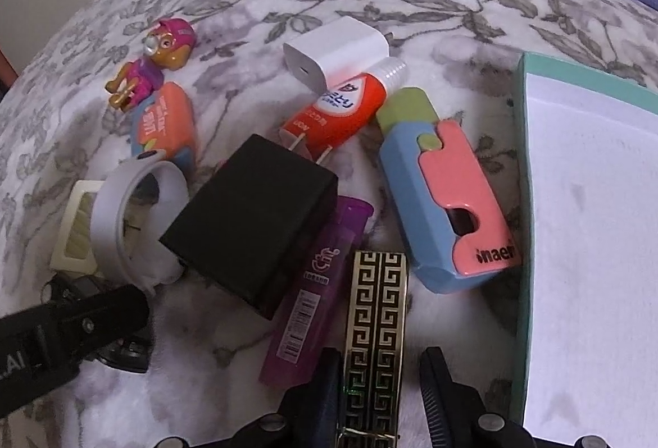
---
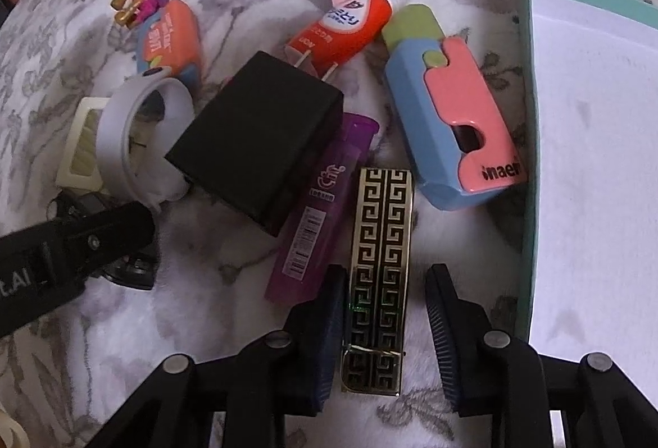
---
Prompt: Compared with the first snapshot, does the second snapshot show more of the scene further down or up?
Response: Down

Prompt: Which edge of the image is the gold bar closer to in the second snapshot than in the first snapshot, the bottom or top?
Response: Top

